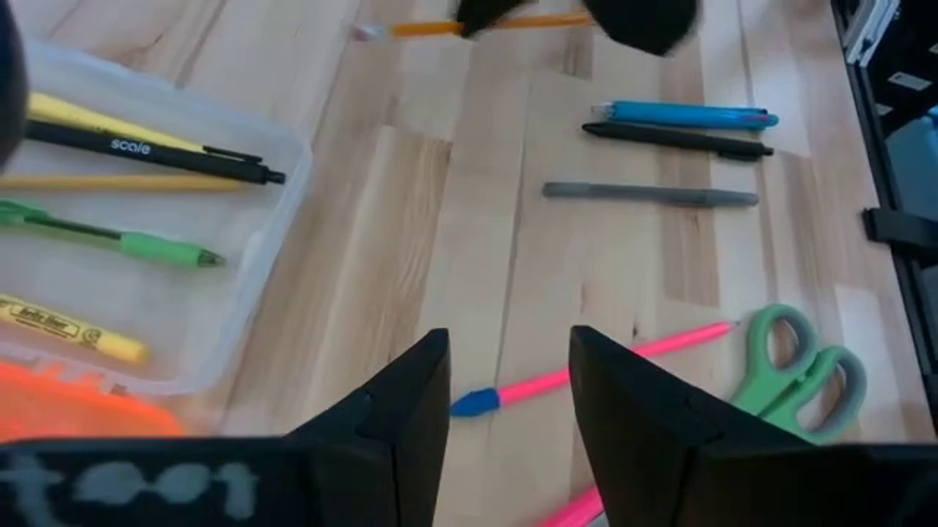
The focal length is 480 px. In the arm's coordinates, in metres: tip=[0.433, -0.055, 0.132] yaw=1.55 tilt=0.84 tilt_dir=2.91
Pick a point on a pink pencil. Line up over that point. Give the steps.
Pink pencil: at (479, 401)
Spot straight below the gripper: (431, 430)
Gap right in the picture ≈ 0.022 m
Gap up in the picture ≈ 0.013 m
Picture right, in the arm's axes = (cos(yaw), sin(yaw)) = (cos(1.55), sin(1.55)) = (0.021, 1.000)
Picture up, in the arm's axes = (-sin(yaw), cos(yaw)) = (-1.000, 0.021)
Move = gap right × picture right + gap up × picture up = 0.022 × (0.021, 1.000) + 0.013 × (-1.000, 0.021) = (-0.013, 0.022) m
New position = tip + move = (0.433, -0.055) + (-0.013, 0.022) = (0.420, -0.033) m
Distance to move = √((-0.013)² + 0.022²) = 0.026 m
Lined up before the move (within 0.02 m)? 0.026 ≥ 0.02, so no
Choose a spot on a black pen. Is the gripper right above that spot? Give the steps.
Black pen: at (743, 151)
Spot straight below the gripper: (431, 430)
Gap right in the picture ≈ 0.212 m
Gap up in the picture ≈ 0.190 m
Picture right, in the arm's axes = (cos(yaw), sin(yaw)) = (cos(1.55), sin(1.55)) = (0.021, 1.000)
Picture up, in the arm's axes = (-sin(yaw), cos(yaw)) = (-1.000, 0.021)
Move = gap right × picture right + gap up × picture up = 0.212 × (0.021, 1.000) + 0.190 × (-1.000, 0.021) = (-0.186, 0.216) m
New position = tip + move = (0.433, -0.055) + (-0.186, 0.216) = (0.247, 0.161) m
Distance to move = √((-0.186)² + 0.216²) = 0.285 m
Lined up (within 0.02 m)? 0.285 ≥ 0.02, so no
